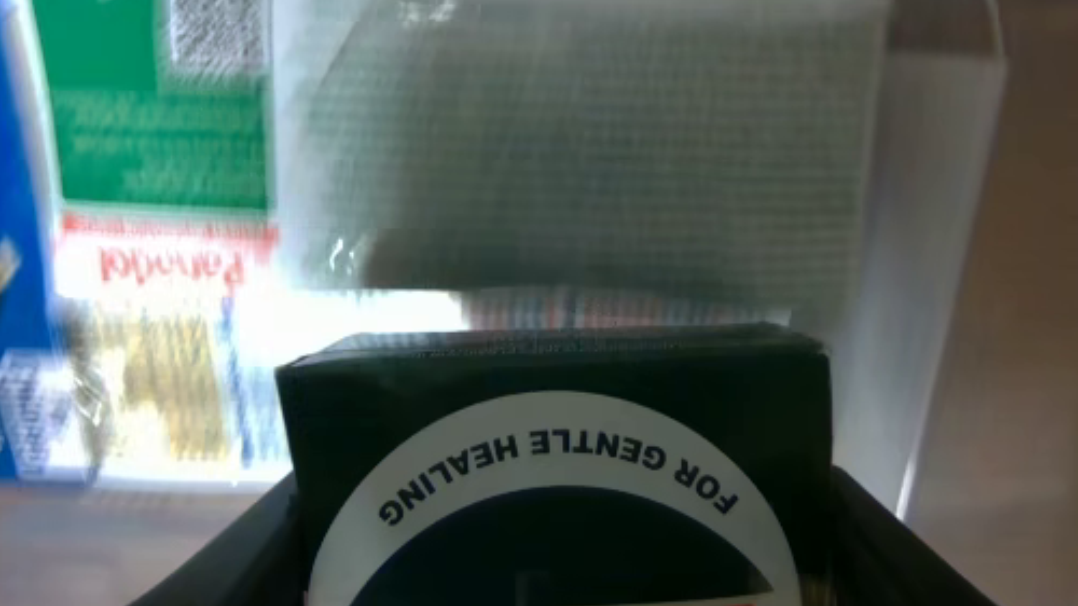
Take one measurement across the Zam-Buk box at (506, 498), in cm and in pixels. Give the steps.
Real size ≈ 5.6 cm
Edge pixels: (298, 502), (829, 492)
Size in pixels = sqrt((829 - 298)^2 + (502 - 492)^2) = 531 px
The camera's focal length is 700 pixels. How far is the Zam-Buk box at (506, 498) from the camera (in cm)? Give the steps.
Distance from the camera = focal length * real size / size in pixels = 700 * 5.6 / 531 = 7.4 cm
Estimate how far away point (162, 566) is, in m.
0.189
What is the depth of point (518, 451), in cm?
7.0
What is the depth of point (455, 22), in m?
0.147
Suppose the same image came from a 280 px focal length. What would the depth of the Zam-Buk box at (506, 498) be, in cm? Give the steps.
Distance from the camera = focal length * real size / size in pixels = 280 * 5.6 / 531 = 3.0 cm
